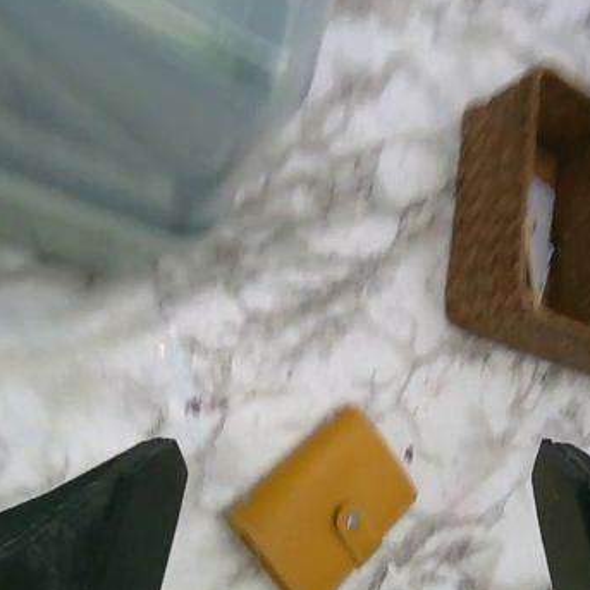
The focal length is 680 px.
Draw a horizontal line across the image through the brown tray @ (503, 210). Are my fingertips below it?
Yes.
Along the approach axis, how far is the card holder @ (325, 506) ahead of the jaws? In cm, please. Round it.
About 11cm.
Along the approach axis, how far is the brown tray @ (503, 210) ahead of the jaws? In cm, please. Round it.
About 30cm.
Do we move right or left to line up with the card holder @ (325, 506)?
Left!
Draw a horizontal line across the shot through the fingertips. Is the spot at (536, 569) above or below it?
The spot at (536, 569) appears below the fingertips in the shot.
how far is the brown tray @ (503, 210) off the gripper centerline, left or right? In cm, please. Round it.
Looks like 9cm to the right.
